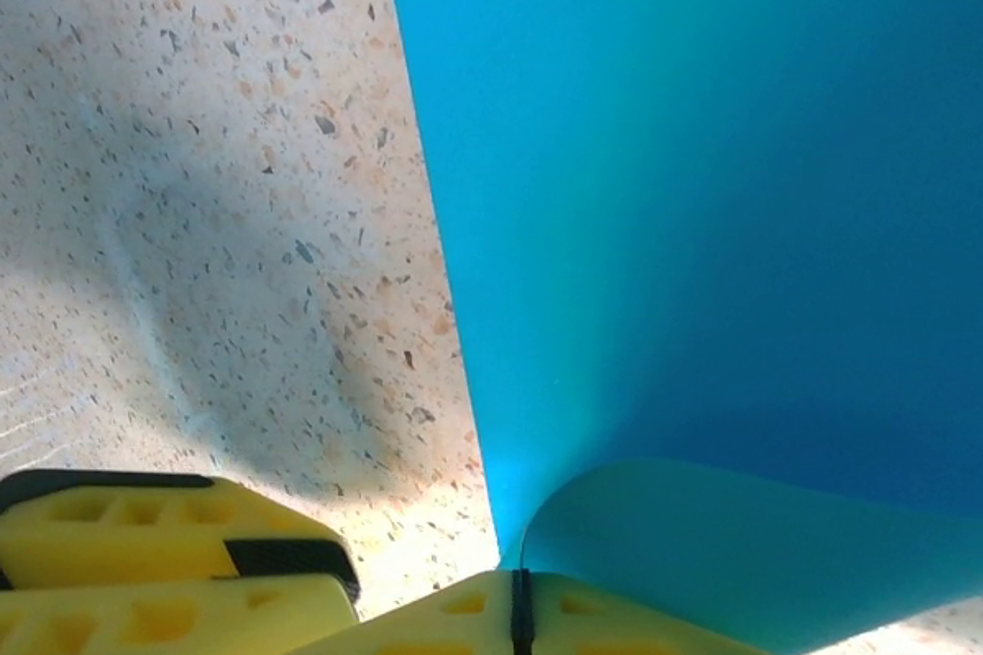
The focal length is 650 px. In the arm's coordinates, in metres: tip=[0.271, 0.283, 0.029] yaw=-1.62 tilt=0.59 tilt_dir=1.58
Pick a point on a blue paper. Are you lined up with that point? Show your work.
Blue paper: at (734, 192)
Where the gripper would land: (568, 547)
Gap right in the image ~ 0.017 m
Gap up in the image ~ 0.058 m
Image right, in the arm's axes = (cos(yaw), sin(yaw)) = (cos(-1.62), sin(-1.62)) = (-0.049, -0.999)
Image up, in the arm's axes = (-sin(yaw), cos(yaw)) = (0.999, -0.049)
Move = gap right * image right + gap up * image up = 0.017 * (-0.049, -0.999) + 0.058 * (0.999, -0.049) = (0.057, -0.020) m
Target = tip + move = (0.271, 0.283) + (0.057, -0.020) = (0.328, 0.263) m
Length of the move = sqrt(0.057**2 + (-0.020)**2) = 0.060 m
Lined up (within 0.02 m)? 0.060 >= 0.02, so no
